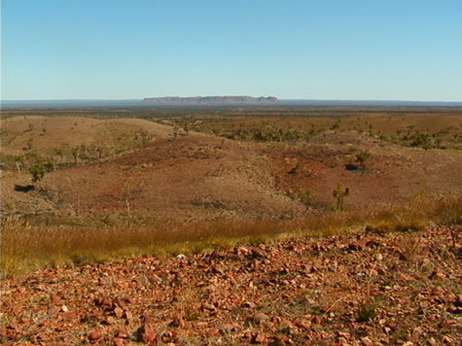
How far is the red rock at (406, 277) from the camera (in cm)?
501.2
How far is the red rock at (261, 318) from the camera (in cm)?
400.4
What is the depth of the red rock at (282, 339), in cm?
356.1
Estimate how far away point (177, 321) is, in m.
3.904
